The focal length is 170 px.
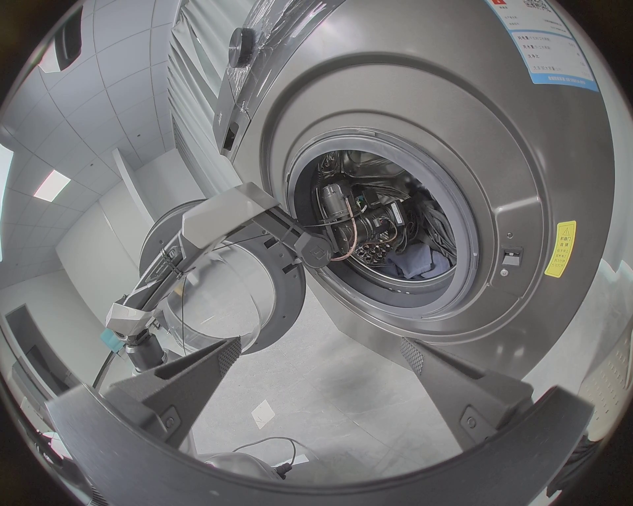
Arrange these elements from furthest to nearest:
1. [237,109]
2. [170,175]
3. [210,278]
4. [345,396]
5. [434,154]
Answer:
1. [170,175]
2. [345,396]
3. [210,278]
4. [237,109]
5. [434,154]

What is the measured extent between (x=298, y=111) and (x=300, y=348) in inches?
31.85

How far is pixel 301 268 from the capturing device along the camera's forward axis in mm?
433

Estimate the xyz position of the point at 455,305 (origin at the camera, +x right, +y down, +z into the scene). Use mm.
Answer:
(182, 70, 183)

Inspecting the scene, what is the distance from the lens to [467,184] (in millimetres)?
108

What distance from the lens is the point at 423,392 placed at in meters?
0.351

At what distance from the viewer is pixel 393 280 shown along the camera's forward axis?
35.9 cm

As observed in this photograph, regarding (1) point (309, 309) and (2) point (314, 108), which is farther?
(1) point (309, 309)

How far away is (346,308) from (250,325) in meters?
0.276

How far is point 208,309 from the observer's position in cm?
39.6

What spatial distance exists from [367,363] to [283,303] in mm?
371

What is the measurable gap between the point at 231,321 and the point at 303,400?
388 mm

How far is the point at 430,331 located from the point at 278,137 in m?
0.408

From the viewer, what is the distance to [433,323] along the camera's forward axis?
234 millimetres

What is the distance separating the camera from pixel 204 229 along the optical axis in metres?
0.227

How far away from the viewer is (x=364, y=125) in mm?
139

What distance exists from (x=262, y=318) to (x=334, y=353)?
357mm

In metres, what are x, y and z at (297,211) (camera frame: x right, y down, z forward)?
(-0.038, -0.080, 0.330)

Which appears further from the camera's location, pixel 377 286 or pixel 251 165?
pixel 377 286

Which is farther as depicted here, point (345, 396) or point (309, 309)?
point (309, 309)

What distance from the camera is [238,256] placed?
0.371 metres

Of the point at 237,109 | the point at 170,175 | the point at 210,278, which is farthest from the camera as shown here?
the point at 170,175

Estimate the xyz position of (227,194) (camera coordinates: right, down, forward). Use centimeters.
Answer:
(-13.2, -8.6, 23.0)
